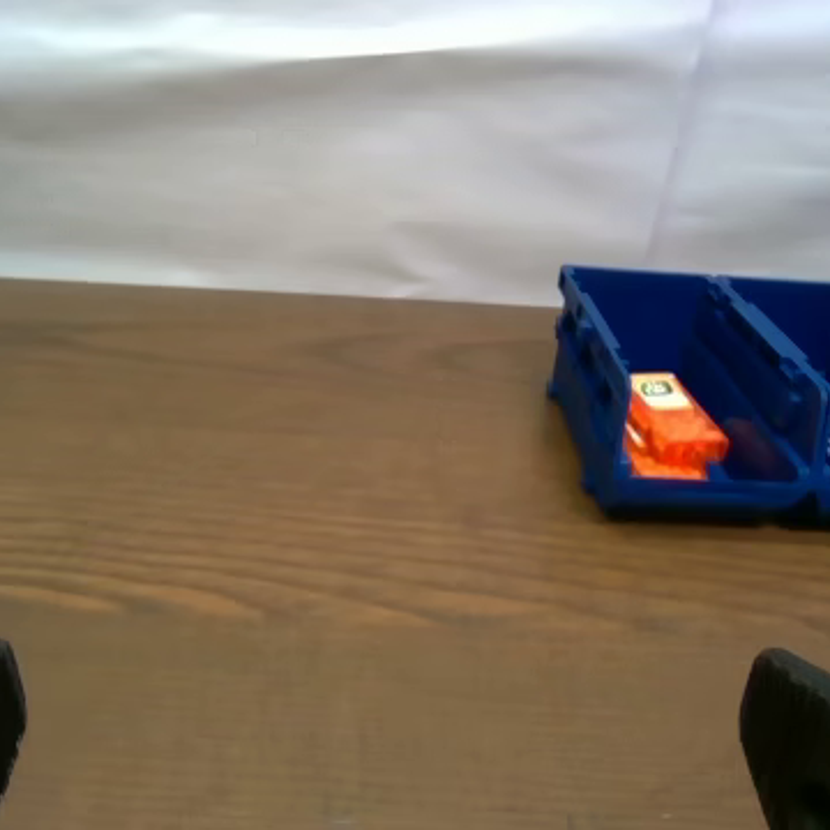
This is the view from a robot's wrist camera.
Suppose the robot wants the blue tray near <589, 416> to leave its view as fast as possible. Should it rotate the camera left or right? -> Left
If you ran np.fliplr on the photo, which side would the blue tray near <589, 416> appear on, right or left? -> Left
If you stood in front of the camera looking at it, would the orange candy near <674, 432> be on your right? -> No
